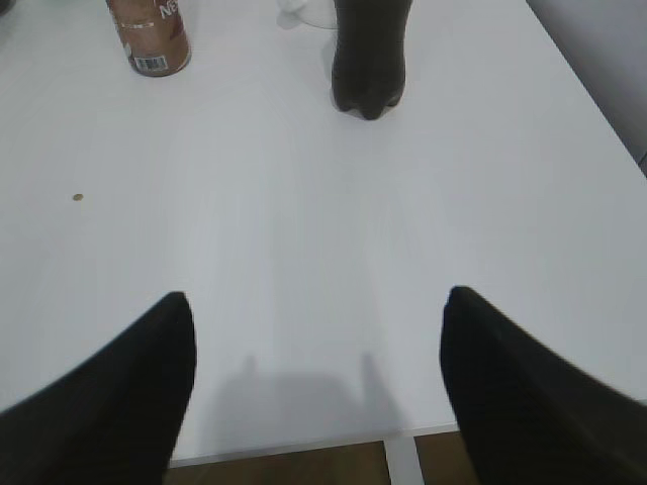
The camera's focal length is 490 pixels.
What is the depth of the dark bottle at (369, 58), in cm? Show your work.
Physical size ≈ 5.1 cm
Endpoints: (335, 58), (405, 60)
Size in pixels = √((405 − 335)² + (60 − 58)²) = 70 px
Depth = focal length × physical size / size in pixels = 490 × 5.1 / 70 = 35.7 cm
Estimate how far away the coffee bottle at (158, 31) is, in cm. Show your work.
Physical size ≈ 5.2 cm
Endpoints: (122, 42), (183, 25)
Size in pixels = √((183 − 122)² + (42 − 25)²) = 63 px
Depth = focal length × physical size / size in pixels = 490 × 5.2 / 63 = 40.4 cm
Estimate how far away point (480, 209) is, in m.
0.341
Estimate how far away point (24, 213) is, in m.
0.344
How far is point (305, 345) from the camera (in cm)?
28.4
